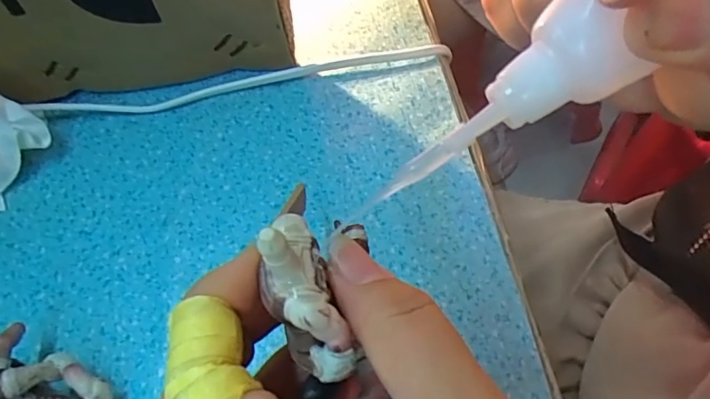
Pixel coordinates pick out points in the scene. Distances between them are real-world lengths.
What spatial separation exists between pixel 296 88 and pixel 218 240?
8.8cm

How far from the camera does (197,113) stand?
0.872 feet

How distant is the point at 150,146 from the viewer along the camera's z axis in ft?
0.85

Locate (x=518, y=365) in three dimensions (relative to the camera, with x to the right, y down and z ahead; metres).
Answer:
(0.058, 0.059, 0.191)

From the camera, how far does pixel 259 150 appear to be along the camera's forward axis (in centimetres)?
25.2

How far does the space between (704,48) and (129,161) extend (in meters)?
0.23

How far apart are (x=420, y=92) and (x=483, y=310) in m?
0.11

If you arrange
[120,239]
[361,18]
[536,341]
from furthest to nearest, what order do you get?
[361,18], [120,239], [536,341]

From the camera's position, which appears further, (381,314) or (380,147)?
(380,147)

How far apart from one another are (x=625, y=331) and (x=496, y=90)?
284 mm

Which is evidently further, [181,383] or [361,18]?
[361,18]

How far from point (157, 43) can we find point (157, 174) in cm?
6.0

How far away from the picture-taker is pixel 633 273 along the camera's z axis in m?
0.38

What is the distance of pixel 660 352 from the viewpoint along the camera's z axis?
322 millimetres

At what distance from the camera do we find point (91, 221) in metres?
0.24

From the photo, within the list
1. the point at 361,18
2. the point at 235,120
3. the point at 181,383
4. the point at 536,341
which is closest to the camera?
the point at 181,383

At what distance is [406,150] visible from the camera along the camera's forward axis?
0.24 metres

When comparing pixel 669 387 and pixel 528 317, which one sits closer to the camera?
pixel 528 317

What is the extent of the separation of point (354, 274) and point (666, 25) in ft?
0.30

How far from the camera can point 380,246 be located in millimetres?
221

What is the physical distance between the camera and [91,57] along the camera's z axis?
0.25 meters

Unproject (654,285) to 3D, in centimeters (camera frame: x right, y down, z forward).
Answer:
(19.9, 5.7, 35.6)

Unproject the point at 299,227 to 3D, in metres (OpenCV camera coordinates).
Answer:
(-0.014, 0.007, 0.137)
